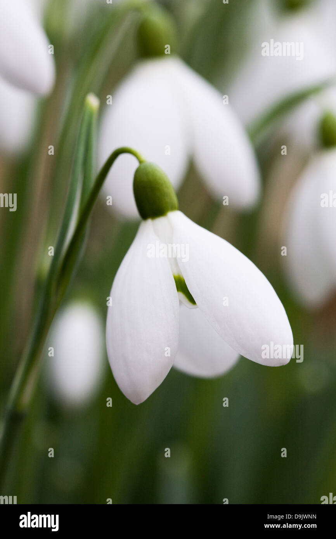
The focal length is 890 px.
estimated 3D distance, the white petal at 142,319 to the blurred background flower at 76,355:
3.4 inches
nearest to cam (the white petal at 142,319|the blurred background flower at 76,355):
the white petal
camera range to the point at 161,348:
4.0 inches
the point at 167,90 depth from viewpoint:
5.8 inches
est. distance the point at 167,90 to the point at 200,409:
2.9 inches
measured distance the point at 161,348 to the point at 305,270:
2.5 inches
farther from viewpoint the point at 200,409 vs the point at 305,270:
the point at 200,409
